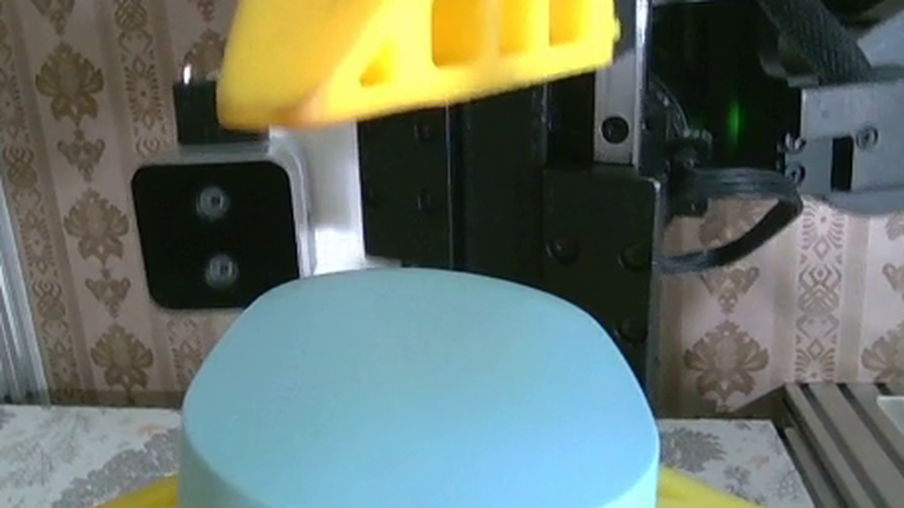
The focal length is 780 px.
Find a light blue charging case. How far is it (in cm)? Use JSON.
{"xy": [419, 479], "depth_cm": 5.1}
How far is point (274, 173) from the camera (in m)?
0.189
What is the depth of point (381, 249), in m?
0.180
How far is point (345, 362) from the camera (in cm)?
6.7
